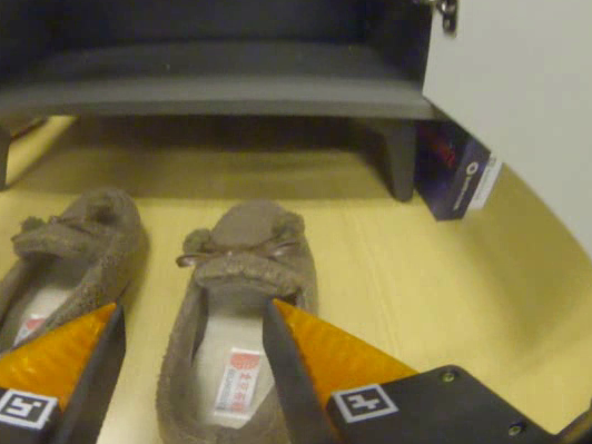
- Depth to the shoe cabinet near (199, 87), please.
Options: 6.3 centimeters | 13.3 centimeters | 58.5 centimeters | 27.9 centimeters
- 27.9 centimeters
- what's the real distance the spot at (5, 311) to the dark box near (455, 170)
Options: 55.4 centimeters | 39.0 centimeters | 19.3 centimeters | 27.5 centimeters
- 39.0 centimeters
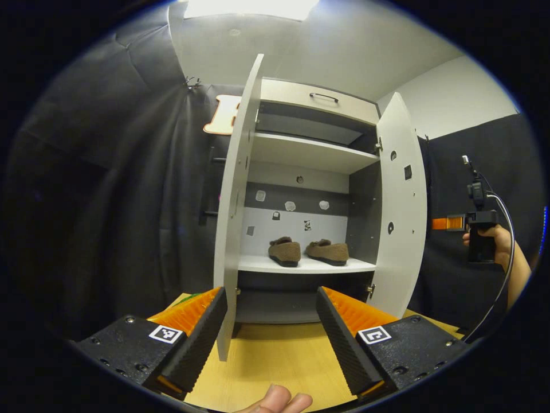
- Depth to the spot at (244, 110), please.
Options: 45.3 centimeters | 26.0 centimeters
- 26.0 centimeters
- what's the real distance the spot at (307, 102) to the spot at (215, 312)
Options: 18.0 centimeters | 28.4 centimeters | 71.0 centimeters | 44.9 centimeters
- 71.0 centimeters
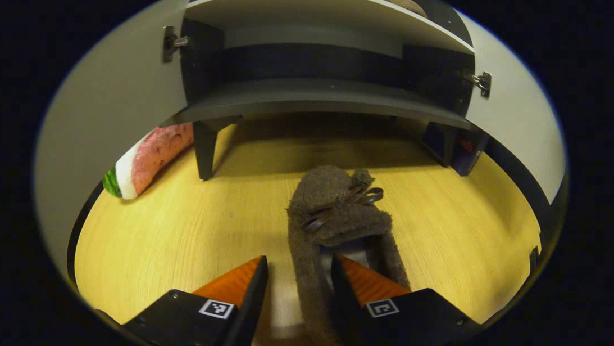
- Depth to the wooden floor near (175, 236), please.
Options: 11.0 centimeters | 17.1 centimeters
- 17.1 centimeters
- what's the real distance the wooden floor near (175, 236) to the spot at (280, 75)
Options: 20.8 centimeters | 44.5 centimeters | 9.7 centimeters
- 44.5 centimeters
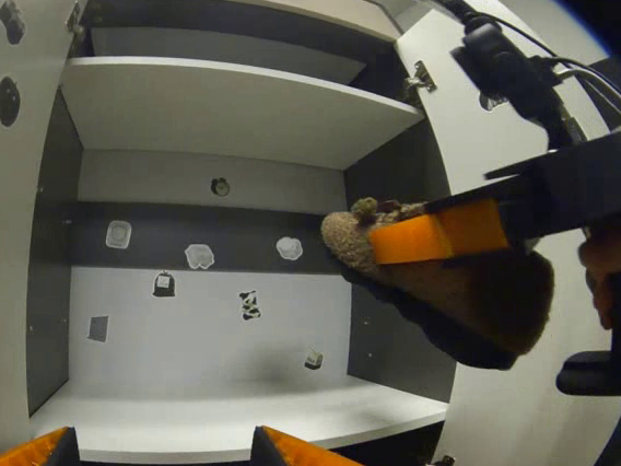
- Depth to the cabinet near (221, 111), please.
Options: 20.9 centimeters | 44.8 centimeters
- 44.8 centimeters
- what's the real distance the spot at (246, 132) to the cabinet near (221, 111)
Options: 7.4 centimeters | 10.9 centimeters
- 7.4 centimeters
